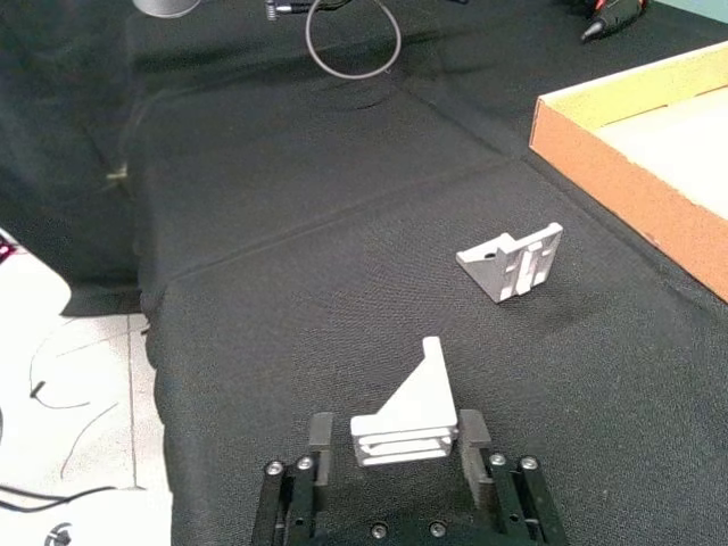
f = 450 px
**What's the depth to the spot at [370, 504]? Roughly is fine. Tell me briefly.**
Relative to the camera, the spot at [370, 504] sits at a depth of 18 cm.

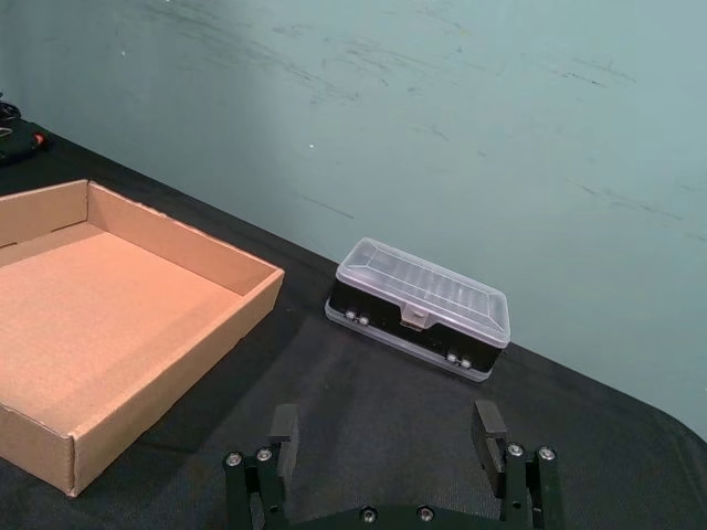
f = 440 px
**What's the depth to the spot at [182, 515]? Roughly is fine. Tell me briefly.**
Relative to the camera, the spot at [182, 515] sits at a depth of 21 cm.

